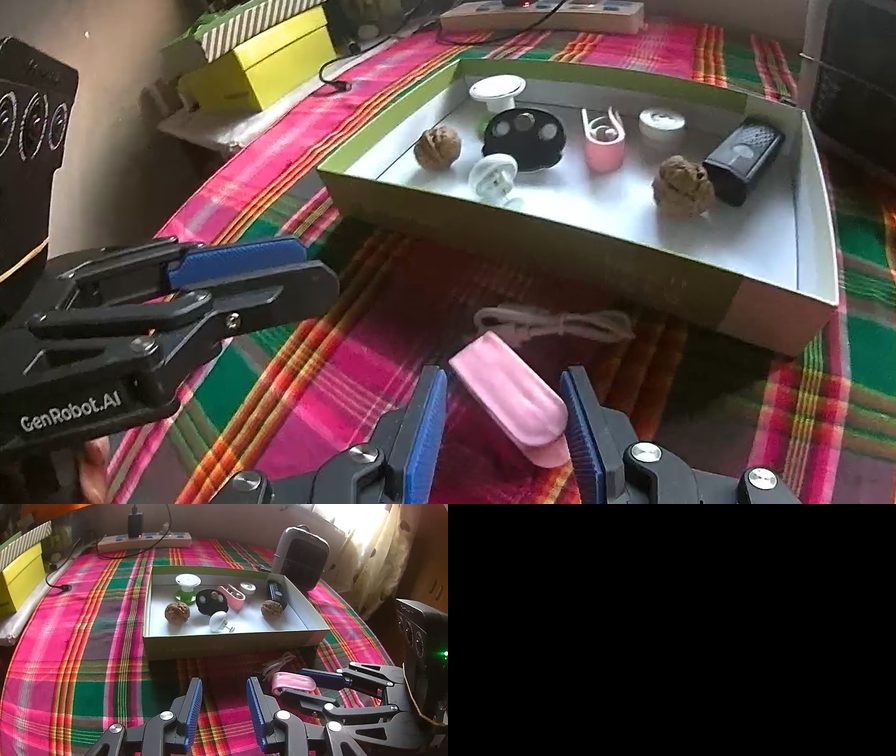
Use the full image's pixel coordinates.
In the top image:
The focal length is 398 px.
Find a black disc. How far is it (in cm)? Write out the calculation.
Location: (524, 135)
Edges: (482, 140), (566, 140)
Size in pixels = 566 - 482 = 84 px
True size: about 4.6 cm
Depth = focal length * true size / size in pixels = 398 * 4.6 / 84 = 21.8 cm
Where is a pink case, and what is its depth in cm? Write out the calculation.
Location: (512, 396)
Edges: (495, 423), (543, 381)
Size in pixels = sqrt((543 - 495)^2 + (423 - 381)^2) = 64 px
True size: about 1.9 cm
Depth = focal length * true size / size in pixels = 398 * 1.9 / 64 = 11.8 cm
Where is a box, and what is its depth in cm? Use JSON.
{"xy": [786, 308], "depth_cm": 10.6}
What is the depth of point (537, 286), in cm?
16.5
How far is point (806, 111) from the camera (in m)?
0.184
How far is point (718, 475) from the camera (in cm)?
7.1
